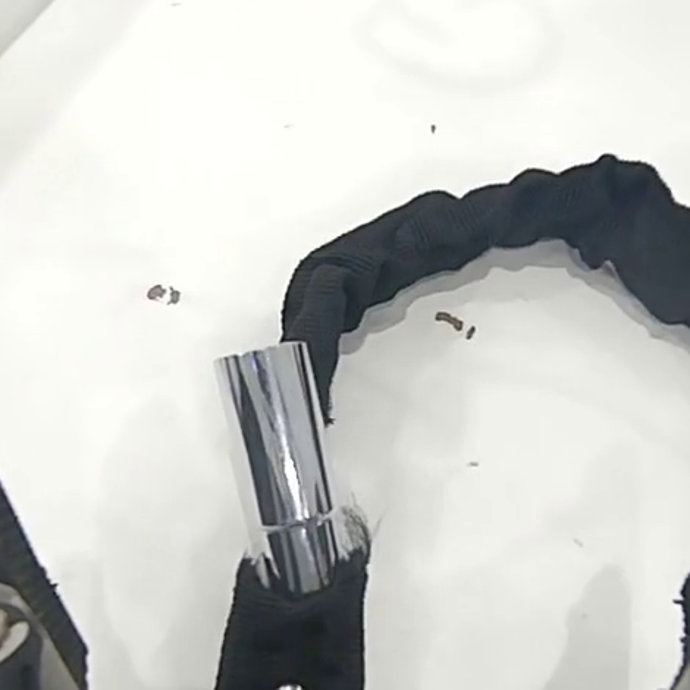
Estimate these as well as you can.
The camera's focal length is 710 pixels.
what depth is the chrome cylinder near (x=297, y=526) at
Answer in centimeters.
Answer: 13 centimeters.
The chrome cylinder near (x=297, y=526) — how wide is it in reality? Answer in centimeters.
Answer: 2 centimeters.
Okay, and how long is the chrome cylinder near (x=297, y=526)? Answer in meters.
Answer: 0.05 meters.
